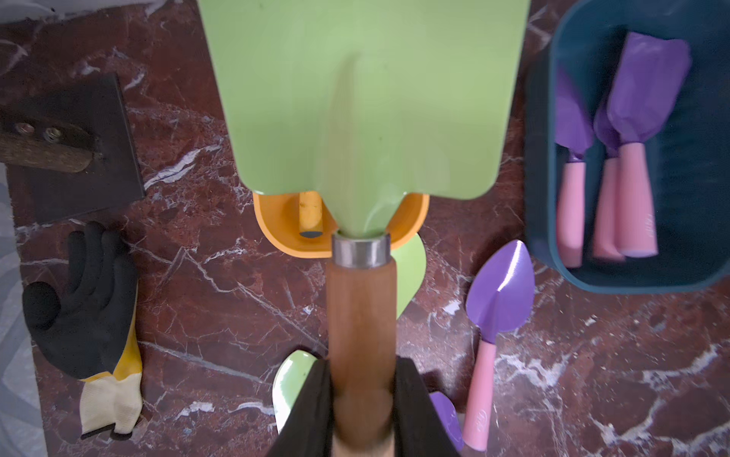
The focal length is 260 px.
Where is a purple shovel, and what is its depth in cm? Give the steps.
Pixel: (655, 64)
Edge pixels: (619, 251), (657, 38)
Size in the image = √((657 - 619)² + (251 - 38)²) = 216 px
Actual size ≈ 20.1 cm
Depth = focal length × actual size / size in the image = 260 × 20.1 / 216 = 24.2 cm
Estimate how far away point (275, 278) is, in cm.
31.3
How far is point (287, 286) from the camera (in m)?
0.313
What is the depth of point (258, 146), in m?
0.069
